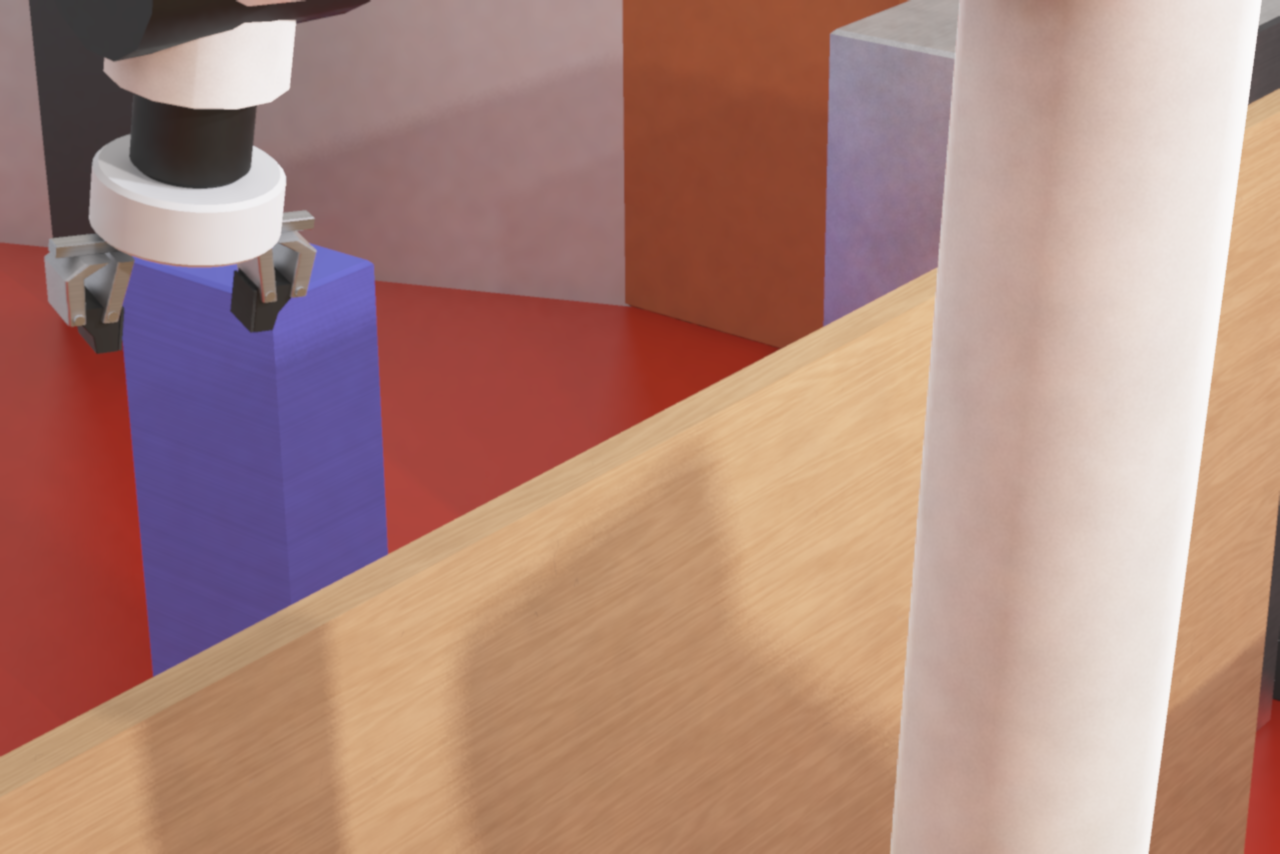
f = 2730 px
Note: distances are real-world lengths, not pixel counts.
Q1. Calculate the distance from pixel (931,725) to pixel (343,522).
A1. 68.9 inches

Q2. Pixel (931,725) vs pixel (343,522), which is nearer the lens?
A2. pixel (931,725)

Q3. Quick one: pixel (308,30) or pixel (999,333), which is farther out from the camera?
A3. pixel (308,30)

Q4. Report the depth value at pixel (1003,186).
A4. 28.3 inches

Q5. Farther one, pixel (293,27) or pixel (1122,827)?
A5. pixel (293,27)

